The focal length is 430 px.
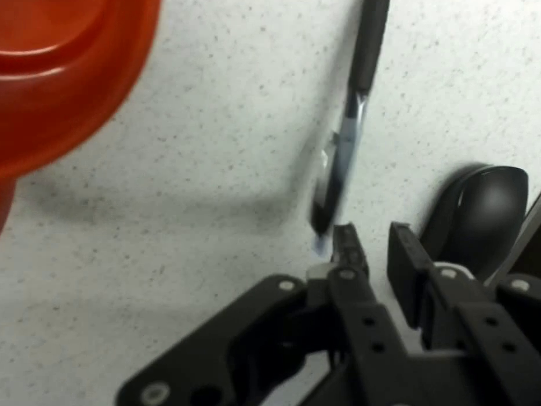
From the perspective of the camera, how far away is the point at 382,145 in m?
0.226

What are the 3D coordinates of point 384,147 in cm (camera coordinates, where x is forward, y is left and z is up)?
(22.7, -6.2, 3.0)

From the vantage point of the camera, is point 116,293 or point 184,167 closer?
point 184,167

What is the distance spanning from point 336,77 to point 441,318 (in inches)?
4.95

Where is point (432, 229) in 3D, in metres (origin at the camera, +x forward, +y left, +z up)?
(0.259, -0.100, -0.017)

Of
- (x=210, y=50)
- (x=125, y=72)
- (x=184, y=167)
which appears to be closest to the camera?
(x=125, y=72)

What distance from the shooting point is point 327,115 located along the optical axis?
20.7cm

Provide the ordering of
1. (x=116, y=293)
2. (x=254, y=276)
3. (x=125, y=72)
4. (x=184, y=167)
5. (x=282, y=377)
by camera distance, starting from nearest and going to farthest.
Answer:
(x=125, y=72)
(x=282, y=377)
(x=184, y=167)
(x=116, y=293)
(x=254, y=276)

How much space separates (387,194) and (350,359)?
17.0cm

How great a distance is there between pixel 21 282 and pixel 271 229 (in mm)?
120

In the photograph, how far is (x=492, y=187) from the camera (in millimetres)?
243

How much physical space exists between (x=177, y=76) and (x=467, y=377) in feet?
0.489

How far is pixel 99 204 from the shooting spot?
0.641 feet

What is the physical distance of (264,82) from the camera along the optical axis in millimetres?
190

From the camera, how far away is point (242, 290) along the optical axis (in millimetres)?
247

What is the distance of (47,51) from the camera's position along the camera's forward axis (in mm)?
155

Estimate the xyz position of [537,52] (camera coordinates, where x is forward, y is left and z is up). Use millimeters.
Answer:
(228, -148, 83)

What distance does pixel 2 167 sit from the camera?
8.9cm

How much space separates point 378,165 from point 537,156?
0.396 ft

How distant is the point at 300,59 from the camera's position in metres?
0.189

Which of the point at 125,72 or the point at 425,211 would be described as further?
the point at 425,211

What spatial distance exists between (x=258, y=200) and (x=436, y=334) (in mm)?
120

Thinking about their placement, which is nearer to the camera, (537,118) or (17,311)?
(17,311)
